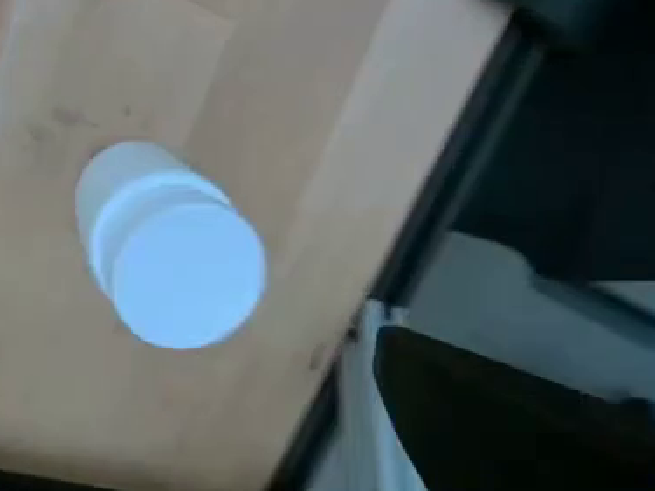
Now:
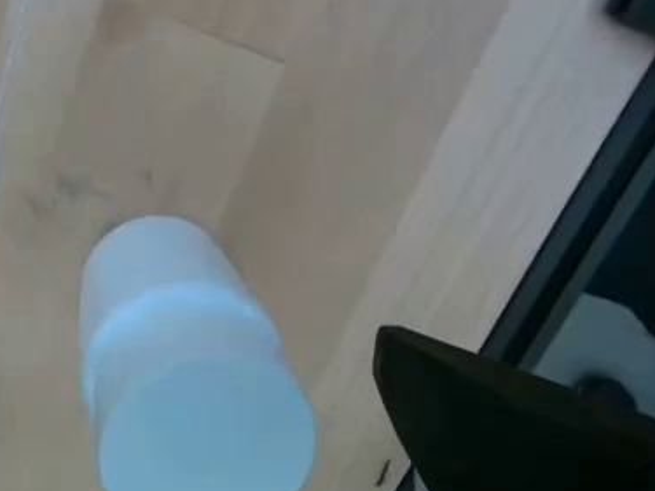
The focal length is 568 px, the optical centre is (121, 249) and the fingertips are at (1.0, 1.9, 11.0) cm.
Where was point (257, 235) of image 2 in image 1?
[214, 158]
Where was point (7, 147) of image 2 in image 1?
[15, 83]
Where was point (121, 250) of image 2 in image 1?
[108, 163]
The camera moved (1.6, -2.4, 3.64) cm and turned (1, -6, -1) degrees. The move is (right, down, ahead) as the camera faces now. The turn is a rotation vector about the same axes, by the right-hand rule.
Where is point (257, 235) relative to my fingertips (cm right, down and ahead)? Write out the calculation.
Same point in image 1: (214, 158)
Lens distortion: small
Without the rotation = (214, 158) rotated by (-1, 6, 1) degrees = (278, 168)
Parallax in y = 168 − 235 = -67 px
Pixels from centre = 168 − 249 = -81 px
Depth = (focal length × move down − pixels from centre × move ahead) / parallax = (568 × (-2.4) − (-81) × 3.64) / (-67) = (-1363.2 − (-294.84)) / (-67) = -1068.36 / (-67) = 15.9 cm
Right of the camera = (x − centre x) × depth / focal length = (257 − 121) × 15.9 / 568 = 3.8 cm
Down from the camera = (y − centre y) × depth / focal length = (235 − 249) × 15.9 / 568 = -0.4 cm
Offset = (right, down, depth) − fingertips = (3.8, -0.4, 15.9) − (1.0, 1.9, 11.0) = (2.8, -2.3, 4.9) cm
If I closed now, would that point be between the fingertips? no
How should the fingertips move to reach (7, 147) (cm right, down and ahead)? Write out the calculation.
Same point in image 1: (15, 83)
Lens distortion: small
Without the rotation = (15, 83) rotated by (-1, 6, 1) degrees = (79, 95)
Parallax in x = 79 − 7 = 72 px
Pixels from centre = 79 − 121 = -42 px
Depth = (focal length × move right − pixels from centre × move ahead) / parallax = (568 × 1.6 − (-42) × 3.64) / 72 = (908.8 − (-152.88)) / 72 = 1061.68 / 72 = 14.7 cm
Right of the camera = (x − centre x) × depth / focal length = (7 − 121) × 14.7 / 568 = -3.0 cm
Down from the camera = (y − centre y) × depth / focal length = (147 − 249) × 14.7 / 568 = -2.6 cm
Offset = (right, down, depth) − fingertips = (-3.0, -2.6, 14.7) − (1.0, 1.9, 11.0) = (-4.0, -4.5, 3.7) cm
If I closed now, would that point be between the fingertips? no
